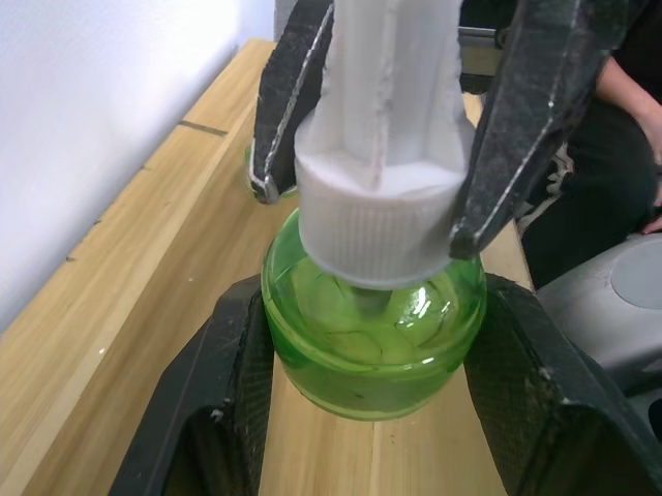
**Can you tell if the new bottle at [373, 350] is closer to the camera than point [631, 372]? (Y/N)**
Y

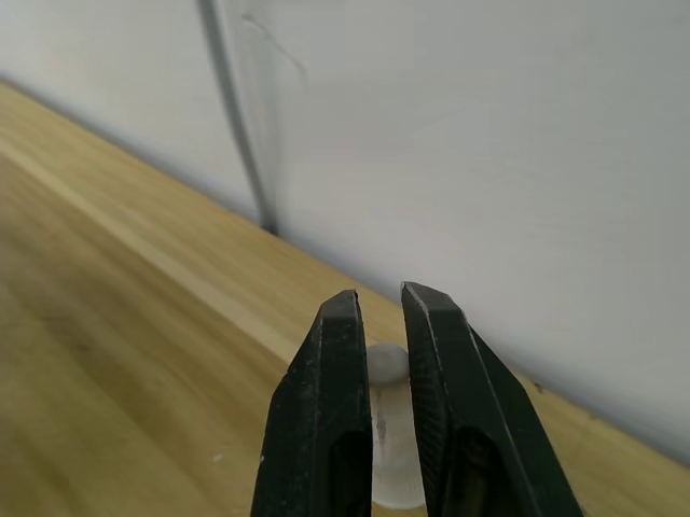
**Can you tell if point [385, 373] is closer to the camera than point [254, 278]? (Y/N)**
Y

